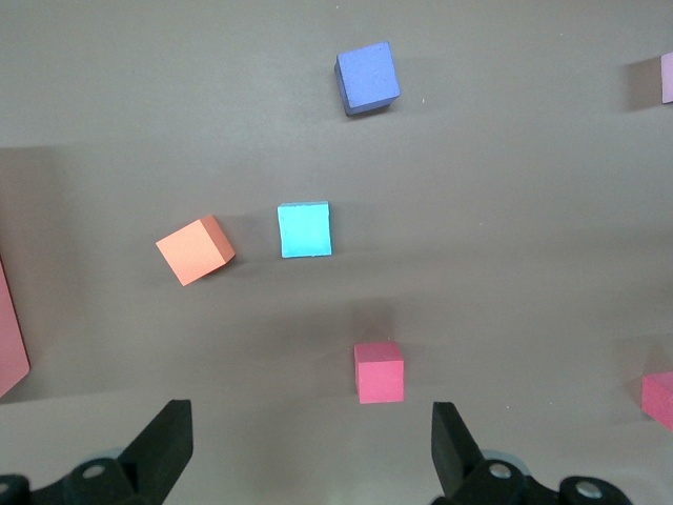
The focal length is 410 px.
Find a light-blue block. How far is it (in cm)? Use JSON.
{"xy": [302, 221], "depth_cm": 47.6}
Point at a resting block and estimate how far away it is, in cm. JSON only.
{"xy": [197, 249], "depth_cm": 47.1}
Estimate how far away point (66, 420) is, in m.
0.57
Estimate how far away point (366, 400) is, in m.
0.53
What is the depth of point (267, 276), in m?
0.55
